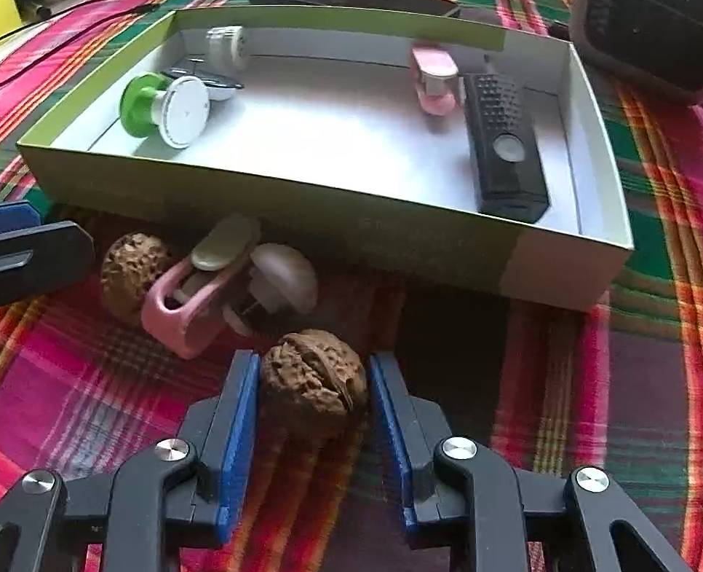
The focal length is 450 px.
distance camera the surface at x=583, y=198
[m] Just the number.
0.167

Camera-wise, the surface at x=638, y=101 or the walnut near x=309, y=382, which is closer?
walnut near x=309, y=382

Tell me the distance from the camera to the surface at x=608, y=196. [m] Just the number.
0.139

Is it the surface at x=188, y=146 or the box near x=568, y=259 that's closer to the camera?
box near x=568, y=259

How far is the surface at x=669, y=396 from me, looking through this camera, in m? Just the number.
0.127

